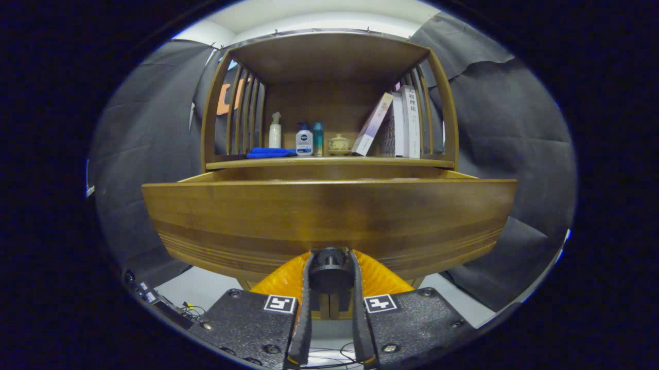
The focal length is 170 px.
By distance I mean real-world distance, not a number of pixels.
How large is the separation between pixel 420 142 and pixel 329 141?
0.968 feet

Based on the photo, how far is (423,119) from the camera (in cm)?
39.5

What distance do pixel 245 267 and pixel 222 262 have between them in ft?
0.114

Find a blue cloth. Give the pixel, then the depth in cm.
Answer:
(270, 152), 47.1 cm

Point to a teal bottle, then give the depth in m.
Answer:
[317, 137], 0.580 m

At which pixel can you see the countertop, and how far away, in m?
[329, 162], 0.282 m

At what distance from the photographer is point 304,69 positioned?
1.408 feet

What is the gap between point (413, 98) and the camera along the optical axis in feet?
1.272

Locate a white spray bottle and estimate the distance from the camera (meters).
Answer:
[275,132], 0.547 meters

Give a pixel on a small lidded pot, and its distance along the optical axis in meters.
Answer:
[339,144], 0.533 meters

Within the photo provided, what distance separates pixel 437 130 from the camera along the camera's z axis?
0.863m

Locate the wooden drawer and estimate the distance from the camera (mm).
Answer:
(329, 216), 130 mm

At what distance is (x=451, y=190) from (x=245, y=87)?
23.16 inches

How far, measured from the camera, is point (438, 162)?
28.4 cm

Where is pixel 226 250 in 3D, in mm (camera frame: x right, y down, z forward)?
(-118, 79, 139)

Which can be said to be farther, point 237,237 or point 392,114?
point 392,114

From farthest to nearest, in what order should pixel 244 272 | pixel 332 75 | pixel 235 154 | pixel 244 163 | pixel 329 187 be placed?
pixel 332 75
pixel 235 154
pixel 244 163
pixel 244 272
pixel 329 187

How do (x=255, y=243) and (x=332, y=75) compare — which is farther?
(x=332, y=75)

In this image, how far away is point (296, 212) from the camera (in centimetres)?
12.9

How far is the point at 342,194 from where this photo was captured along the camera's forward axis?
0.126m

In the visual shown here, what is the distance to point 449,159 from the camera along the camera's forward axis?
0.973 ft

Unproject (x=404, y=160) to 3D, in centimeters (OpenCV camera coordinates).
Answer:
(13.0, -5.7, 28.3)
